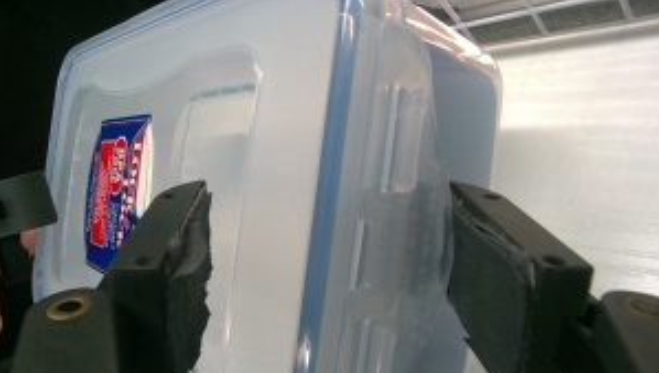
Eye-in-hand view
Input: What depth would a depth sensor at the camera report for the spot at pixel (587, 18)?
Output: Around 35.3 cm.
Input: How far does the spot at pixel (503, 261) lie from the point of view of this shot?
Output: Around 8.4 cm.
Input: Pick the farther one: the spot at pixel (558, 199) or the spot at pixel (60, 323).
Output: The spot at pixel (558, 199).
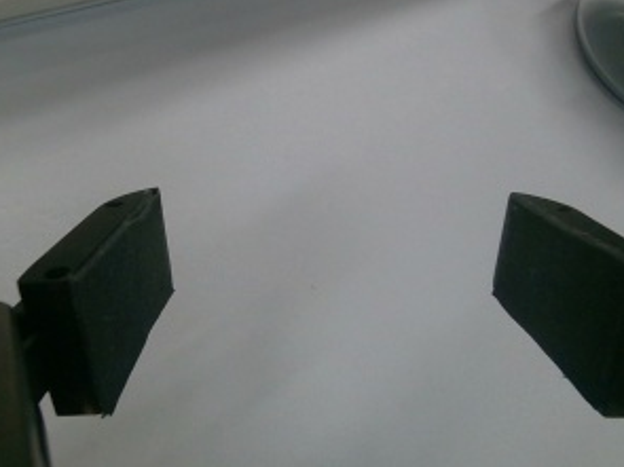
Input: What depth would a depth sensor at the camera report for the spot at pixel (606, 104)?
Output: Around 28.2 cm.
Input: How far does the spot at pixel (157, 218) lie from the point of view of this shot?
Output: Around 10.1 cm.
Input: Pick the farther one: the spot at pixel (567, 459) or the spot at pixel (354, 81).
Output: The spot at pixel (354, 81).
